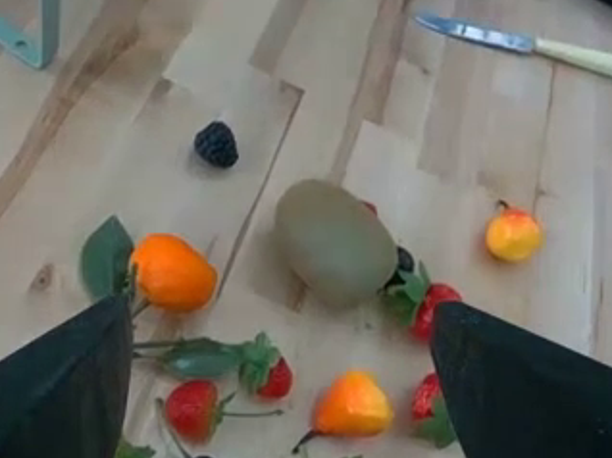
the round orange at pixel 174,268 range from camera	0.29 metres
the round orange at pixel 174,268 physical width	0.04 metres
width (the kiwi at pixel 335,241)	0.07 metres
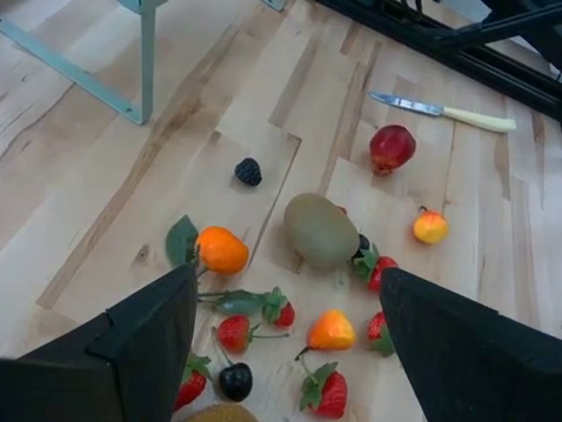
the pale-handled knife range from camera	0.51 metres
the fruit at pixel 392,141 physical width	0.05 metres
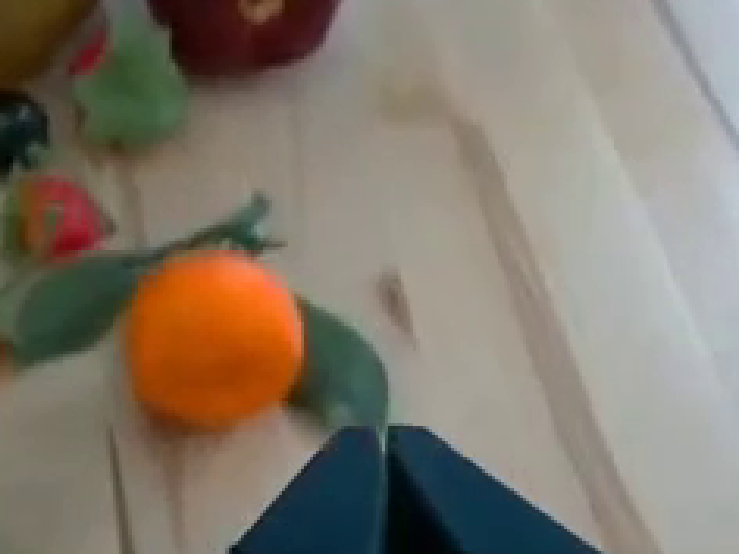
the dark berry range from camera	0.28 metres
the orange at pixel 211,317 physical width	0.04 metres
